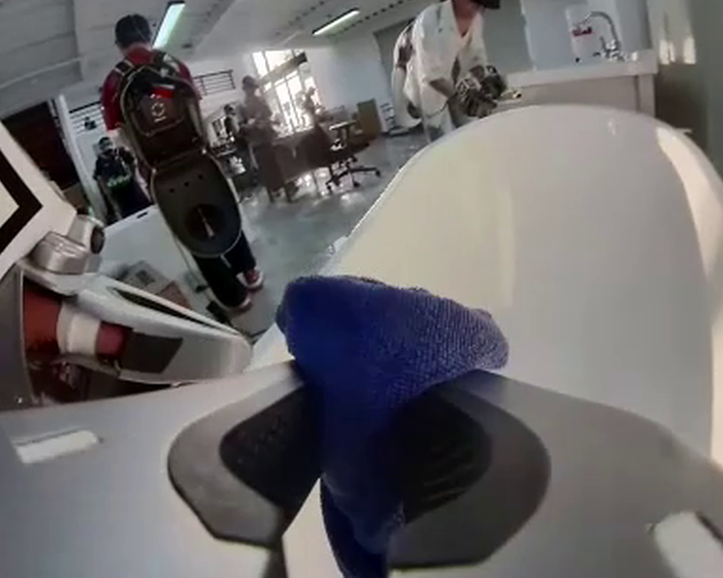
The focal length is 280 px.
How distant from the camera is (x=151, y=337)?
0.123 m

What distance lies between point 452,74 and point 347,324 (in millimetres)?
1493

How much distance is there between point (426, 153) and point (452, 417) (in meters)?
0.804

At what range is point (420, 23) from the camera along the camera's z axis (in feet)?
3.088

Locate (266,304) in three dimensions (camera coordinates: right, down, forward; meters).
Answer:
(-0.609, 0.109, 1.816)

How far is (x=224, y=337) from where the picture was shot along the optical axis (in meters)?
0.153

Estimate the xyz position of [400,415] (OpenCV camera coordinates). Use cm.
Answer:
(1.1, 3.7, 8.3)

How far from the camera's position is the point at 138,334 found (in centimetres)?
11.9

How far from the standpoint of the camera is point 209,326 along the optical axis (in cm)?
16.2

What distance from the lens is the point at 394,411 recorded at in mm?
82

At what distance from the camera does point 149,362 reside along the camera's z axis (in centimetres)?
12.5

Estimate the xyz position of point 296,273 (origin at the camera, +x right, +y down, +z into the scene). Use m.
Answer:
(-0.456, -0.097, 1.985)

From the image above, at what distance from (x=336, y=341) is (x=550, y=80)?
1.067 m

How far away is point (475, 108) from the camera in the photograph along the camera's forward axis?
3.323ft

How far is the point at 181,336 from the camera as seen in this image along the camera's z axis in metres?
0.133
